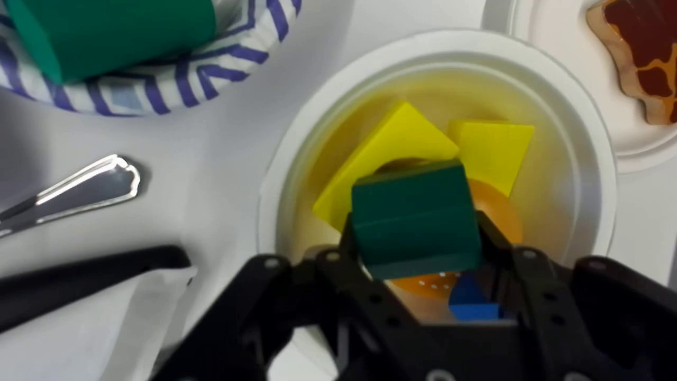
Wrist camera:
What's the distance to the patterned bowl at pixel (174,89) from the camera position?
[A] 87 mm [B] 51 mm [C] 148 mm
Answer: [C]
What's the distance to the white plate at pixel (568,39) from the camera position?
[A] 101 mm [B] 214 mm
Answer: [B]
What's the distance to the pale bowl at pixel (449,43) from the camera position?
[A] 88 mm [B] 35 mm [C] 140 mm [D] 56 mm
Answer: [C]
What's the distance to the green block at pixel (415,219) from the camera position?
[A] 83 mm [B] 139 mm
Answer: [B]
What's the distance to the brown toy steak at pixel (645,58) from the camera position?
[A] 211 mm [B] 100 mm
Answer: [A]
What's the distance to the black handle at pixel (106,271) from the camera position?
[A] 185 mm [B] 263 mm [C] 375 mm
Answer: [A]
